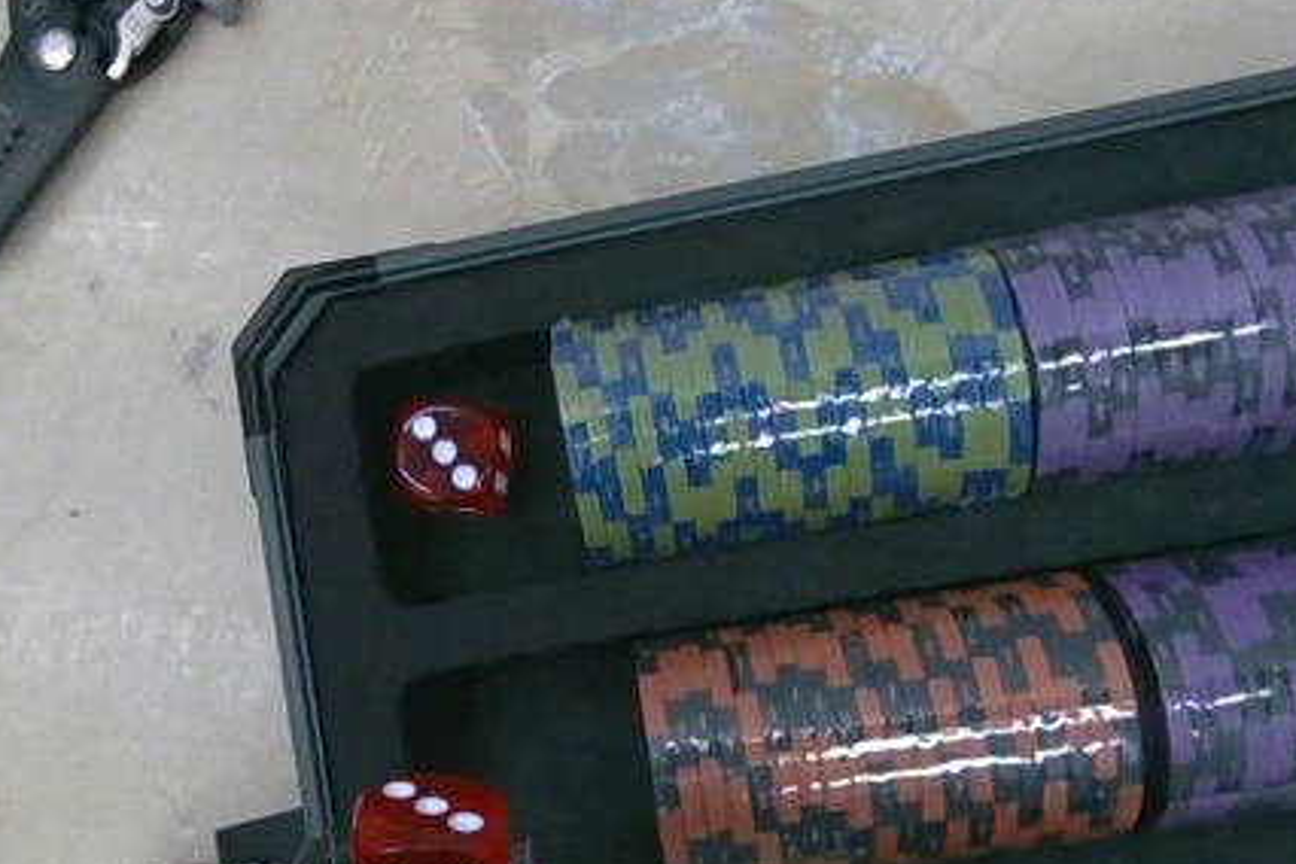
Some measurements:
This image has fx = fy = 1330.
Q1. With the gripper opened to 40 millimeters, will the red die @ <457, 439> fit between the fingers? (Y/N)
A1. Y

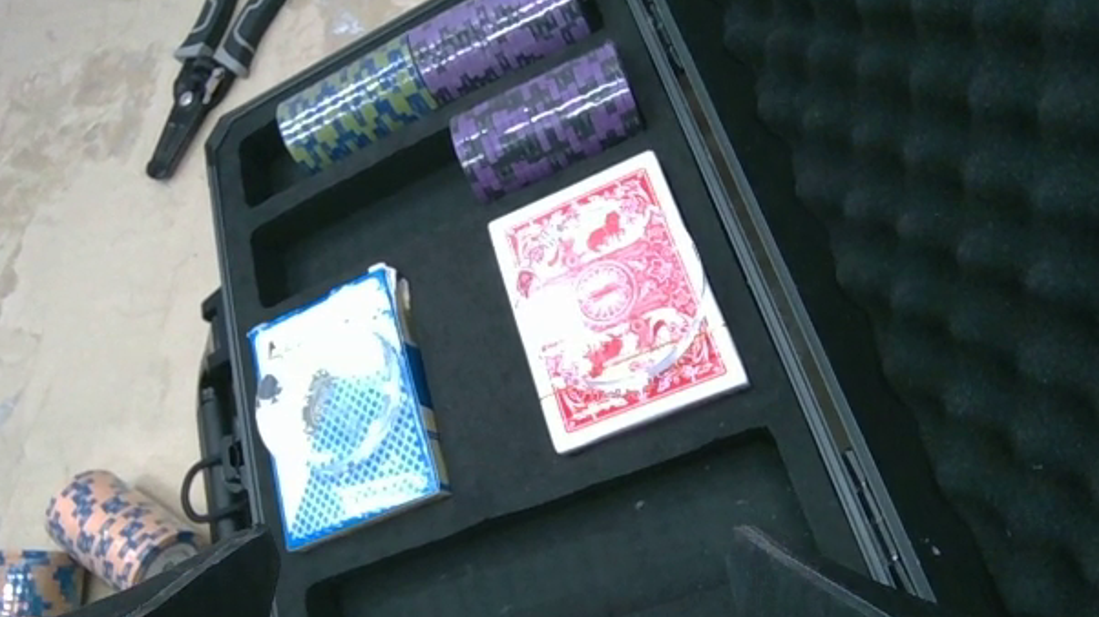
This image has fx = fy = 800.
Q2. With the gripper opened to 100 millimeters, will the red card deck @ <627, 338> fit between the fingers? (Y/N)
A2. Y

